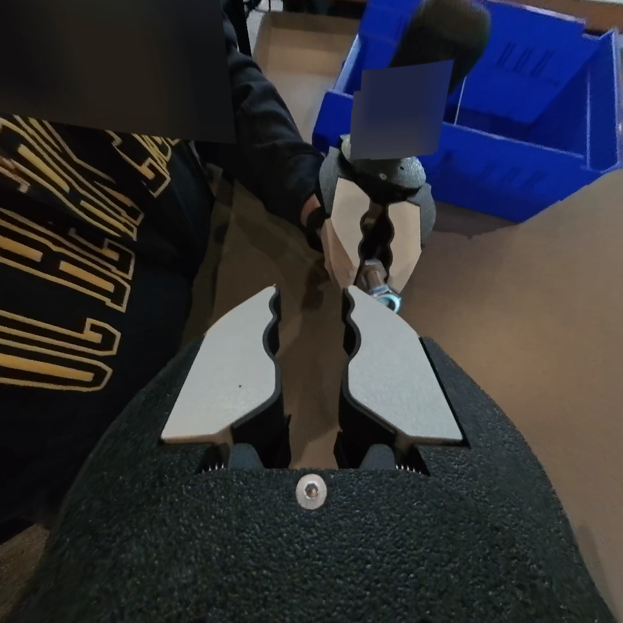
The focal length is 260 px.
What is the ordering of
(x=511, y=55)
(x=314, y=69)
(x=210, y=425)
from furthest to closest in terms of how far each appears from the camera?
1. (x=314, y=69)
2. (x=511, y=55)
3. (x=210, y=425)

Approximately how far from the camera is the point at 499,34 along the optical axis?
12.75 inches

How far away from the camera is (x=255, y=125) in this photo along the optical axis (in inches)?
11.20

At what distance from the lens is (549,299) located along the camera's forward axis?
308 mm

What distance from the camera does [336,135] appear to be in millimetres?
294

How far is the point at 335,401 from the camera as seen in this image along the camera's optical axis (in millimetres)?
266

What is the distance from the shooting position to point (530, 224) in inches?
13.36

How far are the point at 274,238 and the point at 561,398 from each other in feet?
1.181

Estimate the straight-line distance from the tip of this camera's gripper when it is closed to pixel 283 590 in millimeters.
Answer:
116

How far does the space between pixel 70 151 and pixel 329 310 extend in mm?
242

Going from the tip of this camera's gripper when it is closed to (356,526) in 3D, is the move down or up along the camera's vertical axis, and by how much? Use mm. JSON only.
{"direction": "down", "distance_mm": 47}

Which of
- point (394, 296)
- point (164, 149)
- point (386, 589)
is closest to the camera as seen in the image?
point (386, 589)

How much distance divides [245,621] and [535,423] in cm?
33.8

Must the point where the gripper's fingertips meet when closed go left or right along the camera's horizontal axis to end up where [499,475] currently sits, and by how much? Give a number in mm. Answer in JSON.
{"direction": "right", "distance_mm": 39}

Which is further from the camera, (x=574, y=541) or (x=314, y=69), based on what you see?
(x=314, y=69)

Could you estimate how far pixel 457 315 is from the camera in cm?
29.9

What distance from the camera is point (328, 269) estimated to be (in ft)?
0.580

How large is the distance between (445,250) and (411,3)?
311 mm

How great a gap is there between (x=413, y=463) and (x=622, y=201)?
529 mm

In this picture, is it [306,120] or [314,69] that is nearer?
[306,120]

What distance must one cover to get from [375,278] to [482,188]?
0.251 metres

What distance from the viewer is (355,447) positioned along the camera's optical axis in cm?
25.0

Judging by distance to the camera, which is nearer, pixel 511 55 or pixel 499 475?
pixel 499 475

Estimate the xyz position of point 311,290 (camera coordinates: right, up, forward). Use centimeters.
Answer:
(0.0, 2.4, 30.1)

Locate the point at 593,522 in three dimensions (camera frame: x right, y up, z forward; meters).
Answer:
(0.260, -0.194, 0.241)

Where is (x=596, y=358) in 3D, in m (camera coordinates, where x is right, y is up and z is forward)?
(0.314, -0.052, 0.288)

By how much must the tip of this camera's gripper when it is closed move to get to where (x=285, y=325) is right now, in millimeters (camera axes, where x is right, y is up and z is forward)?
(-28, -26, 145)
